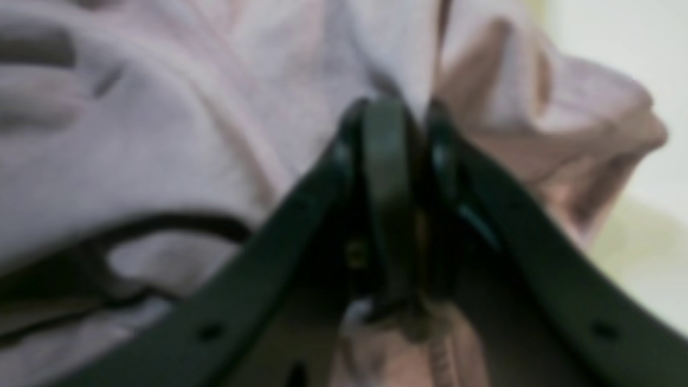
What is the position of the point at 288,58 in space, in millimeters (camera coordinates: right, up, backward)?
(-16, 42, -149)

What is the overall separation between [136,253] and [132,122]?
3.9 cm

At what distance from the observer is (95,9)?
16.7 centimetres

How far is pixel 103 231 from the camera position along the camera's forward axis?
148 mm

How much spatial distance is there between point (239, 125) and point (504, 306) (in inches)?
3.94

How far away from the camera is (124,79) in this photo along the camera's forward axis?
0.155 meters

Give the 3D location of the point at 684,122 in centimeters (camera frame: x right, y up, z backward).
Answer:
(12.5, 2.6, -15.7)

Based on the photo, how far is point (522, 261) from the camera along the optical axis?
0.067m

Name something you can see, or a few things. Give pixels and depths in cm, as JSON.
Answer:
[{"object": "shirt", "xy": [117, 74], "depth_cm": 15.6}]

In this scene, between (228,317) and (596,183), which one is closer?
(228,317)

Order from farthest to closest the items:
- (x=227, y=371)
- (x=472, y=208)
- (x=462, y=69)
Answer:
(x=462, y=69) → (x=472, y=208) → (x=227, y=371)

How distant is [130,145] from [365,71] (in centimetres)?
7.3

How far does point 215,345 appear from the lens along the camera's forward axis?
59 millimetres

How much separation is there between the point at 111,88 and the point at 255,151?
0.168ft

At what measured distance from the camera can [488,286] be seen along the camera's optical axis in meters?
0.080

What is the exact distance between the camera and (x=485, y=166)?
89 millimetres

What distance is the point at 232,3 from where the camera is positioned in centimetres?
15.8

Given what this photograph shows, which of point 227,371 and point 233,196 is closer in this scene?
point 227,371
